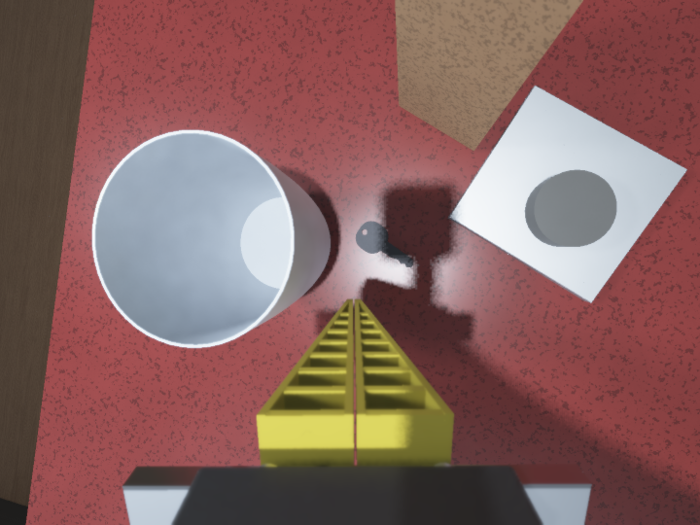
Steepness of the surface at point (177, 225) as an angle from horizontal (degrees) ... 86
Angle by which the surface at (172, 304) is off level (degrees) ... 89
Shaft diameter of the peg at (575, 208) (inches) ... 1.8
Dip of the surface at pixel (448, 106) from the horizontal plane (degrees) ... 90
